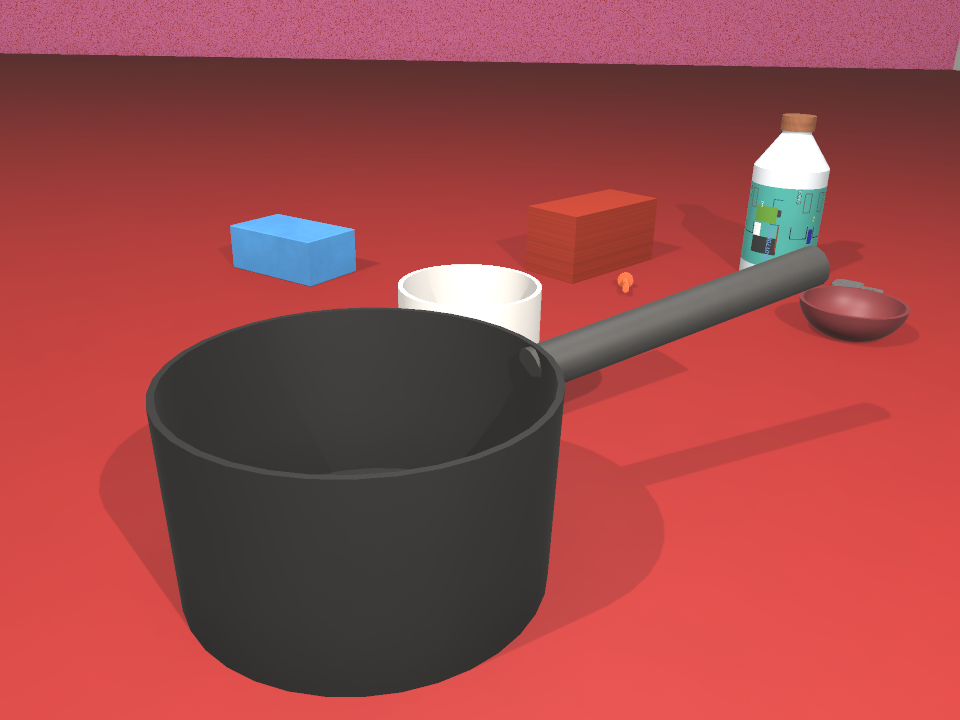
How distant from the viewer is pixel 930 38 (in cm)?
396.8

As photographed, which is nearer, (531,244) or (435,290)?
(435,290)

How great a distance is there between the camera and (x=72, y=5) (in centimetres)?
375.5

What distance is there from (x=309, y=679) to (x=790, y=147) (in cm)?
65.0

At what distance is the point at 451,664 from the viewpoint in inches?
12.62

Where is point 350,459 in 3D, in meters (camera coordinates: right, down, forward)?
(-0.070, 0.054, 0.456)

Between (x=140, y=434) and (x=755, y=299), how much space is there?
0.356m

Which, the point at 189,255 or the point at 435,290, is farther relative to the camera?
the point at 189,255

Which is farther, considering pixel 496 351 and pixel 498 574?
pixel 496 351

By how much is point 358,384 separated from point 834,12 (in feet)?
13.747

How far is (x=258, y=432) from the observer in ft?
1.384

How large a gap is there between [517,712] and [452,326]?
0.187 metres

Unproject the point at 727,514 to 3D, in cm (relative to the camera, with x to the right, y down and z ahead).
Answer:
(12.7, 7.9, 43.2)

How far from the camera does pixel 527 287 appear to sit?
21.32 inches

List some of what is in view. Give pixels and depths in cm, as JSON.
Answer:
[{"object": "box", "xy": [293, 249], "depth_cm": 76.1}, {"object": "block", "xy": [590, 234], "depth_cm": 78.5}]

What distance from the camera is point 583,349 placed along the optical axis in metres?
0.387

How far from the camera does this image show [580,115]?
202.5 centimetres

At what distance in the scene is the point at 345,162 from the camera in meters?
1.366
